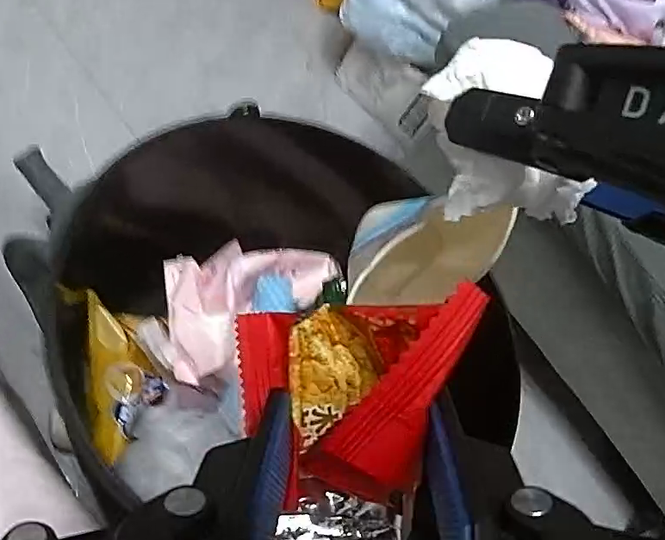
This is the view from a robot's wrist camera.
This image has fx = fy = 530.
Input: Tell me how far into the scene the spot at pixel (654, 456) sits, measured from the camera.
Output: roughly 66.7 centimeters
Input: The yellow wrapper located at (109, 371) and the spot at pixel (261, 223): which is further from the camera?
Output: the spot at pixel (261, 223)
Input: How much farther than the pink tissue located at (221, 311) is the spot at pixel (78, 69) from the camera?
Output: roughly 48.5 centimeters
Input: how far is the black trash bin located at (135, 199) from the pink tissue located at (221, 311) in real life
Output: roughly 6.9 centimeters
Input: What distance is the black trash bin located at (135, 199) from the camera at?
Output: roughly 23.4 centimeters
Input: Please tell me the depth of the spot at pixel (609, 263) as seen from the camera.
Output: roughly 55.7 centimeters
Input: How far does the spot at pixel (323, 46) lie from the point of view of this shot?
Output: roughly 105.7 centimeters
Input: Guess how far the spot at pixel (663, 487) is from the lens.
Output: roughly 67.4 centimeters
